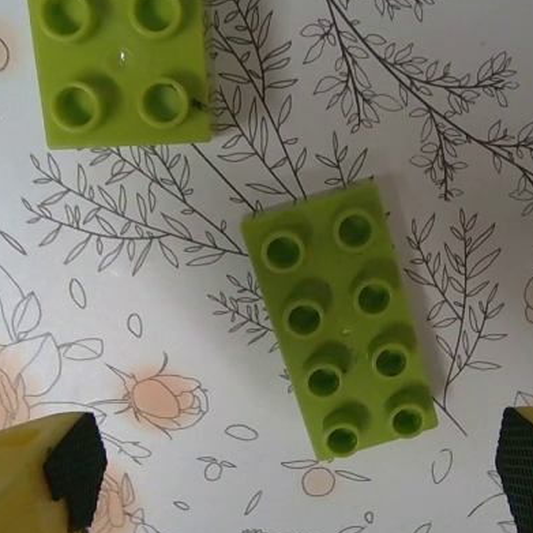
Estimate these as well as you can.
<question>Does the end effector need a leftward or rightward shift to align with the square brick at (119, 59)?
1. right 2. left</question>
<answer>2</answer>
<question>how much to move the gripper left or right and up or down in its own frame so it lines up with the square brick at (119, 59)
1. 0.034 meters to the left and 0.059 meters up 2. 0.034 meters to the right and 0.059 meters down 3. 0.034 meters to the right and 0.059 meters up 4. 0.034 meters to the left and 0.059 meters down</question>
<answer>1</answer>
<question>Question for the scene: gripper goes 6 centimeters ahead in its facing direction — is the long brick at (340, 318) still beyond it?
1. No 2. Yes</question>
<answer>1</answer>
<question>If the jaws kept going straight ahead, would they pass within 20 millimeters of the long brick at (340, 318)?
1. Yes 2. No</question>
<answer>1</answer>
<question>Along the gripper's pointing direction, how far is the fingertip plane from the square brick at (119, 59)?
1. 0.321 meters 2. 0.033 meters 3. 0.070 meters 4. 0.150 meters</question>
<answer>2</answer>
